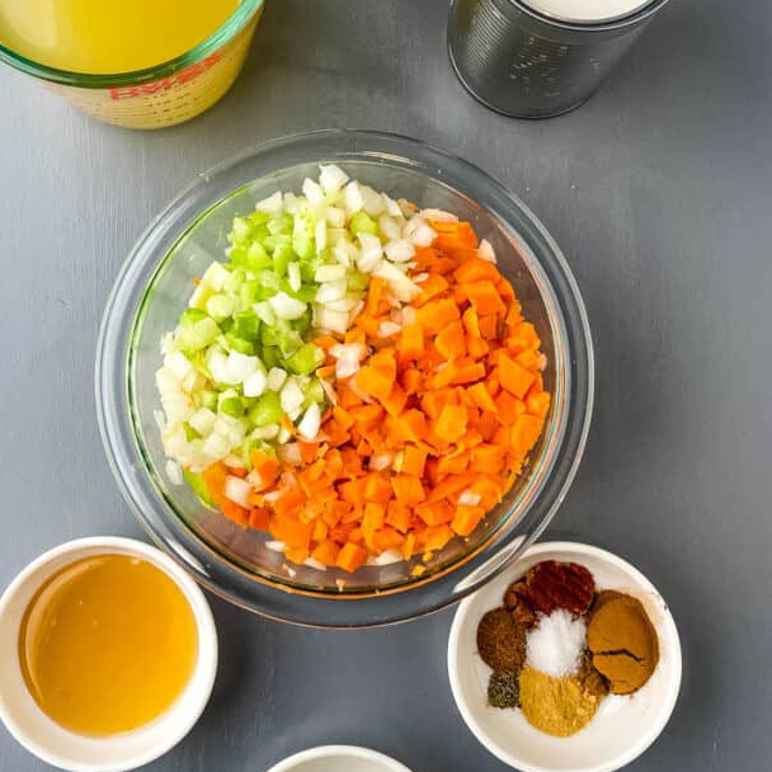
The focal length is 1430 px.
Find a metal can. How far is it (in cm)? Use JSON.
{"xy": [531, 37], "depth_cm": 49.8}
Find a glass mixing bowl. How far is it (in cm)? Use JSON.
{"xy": [170, 295], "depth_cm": 55.3}
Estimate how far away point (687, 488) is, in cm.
57.6
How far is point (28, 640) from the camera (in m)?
0.57
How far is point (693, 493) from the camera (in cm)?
57.6
